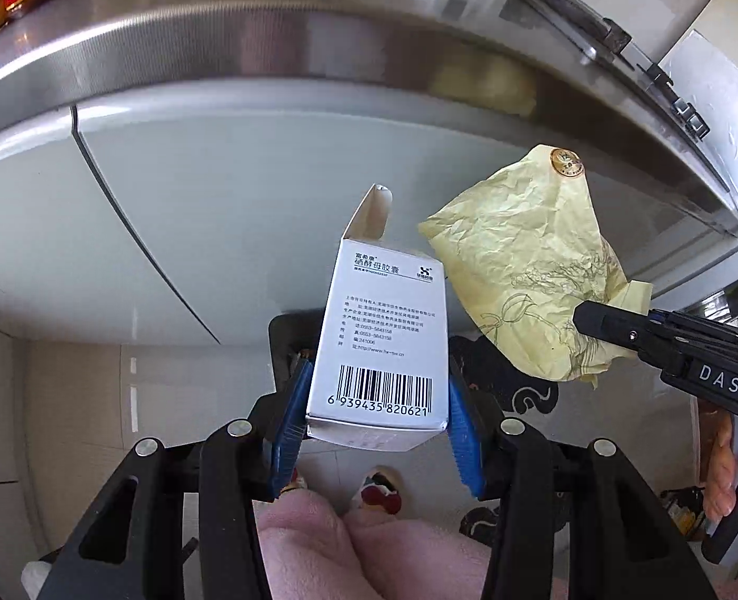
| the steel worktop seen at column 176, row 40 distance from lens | 3.1 in |
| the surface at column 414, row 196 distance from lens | 10.2 in |
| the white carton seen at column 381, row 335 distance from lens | 4.2 in |
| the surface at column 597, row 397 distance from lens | 40.3 in |
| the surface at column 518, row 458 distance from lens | 2.5 in |
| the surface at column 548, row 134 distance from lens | 6.5 in |
